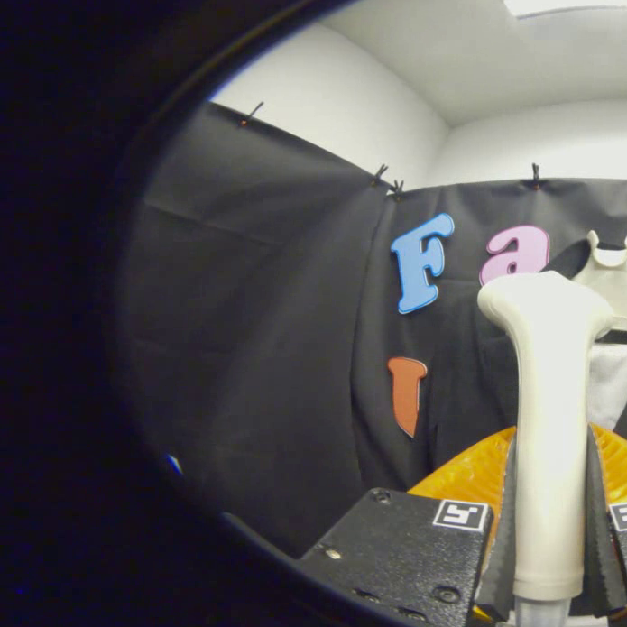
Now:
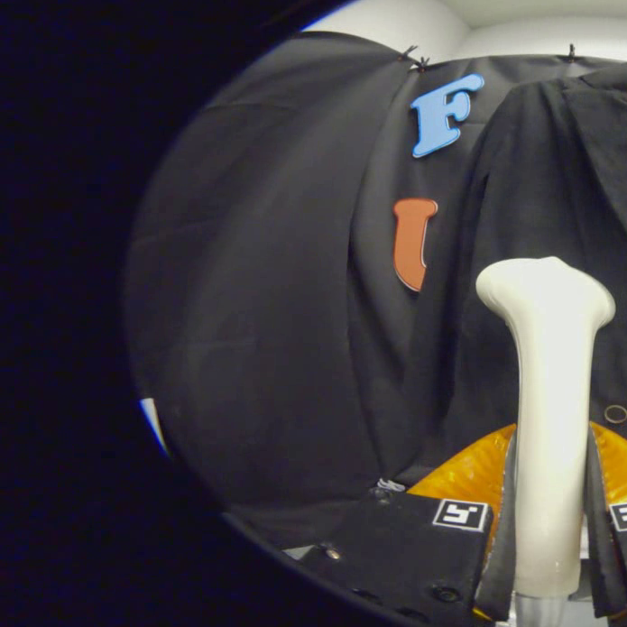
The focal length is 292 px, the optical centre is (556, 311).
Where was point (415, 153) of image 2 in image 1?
[400, 309]
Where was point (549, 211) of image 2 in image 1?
hidden
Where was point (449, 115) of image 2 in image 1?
[426, 268]
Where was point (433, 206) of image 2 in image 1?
[422, 368]
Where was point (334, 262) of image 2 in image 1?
[340, 408]
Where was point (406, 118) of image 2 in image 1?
[388, 263]
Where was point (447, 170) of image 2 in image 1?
[431, 328]
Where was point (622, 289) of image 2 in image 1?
hidden
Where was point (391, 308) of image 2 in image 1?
[396, 451]
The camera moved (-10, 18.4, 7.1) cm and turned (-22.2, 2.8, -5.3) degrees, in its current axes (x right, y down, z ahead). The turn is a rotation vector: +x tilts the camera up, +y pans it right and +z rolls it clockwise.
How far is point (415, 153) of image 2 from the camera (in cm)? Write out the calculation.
Same point in image 1: (400, 309)
Lens distortion: too large to triangulate
Depth ≈ 69.6 cm
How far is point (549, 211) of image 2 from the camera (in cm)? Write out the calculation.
Same point in image 1: hidden, so can't triangulate
Depth ≈ 25.4 cm
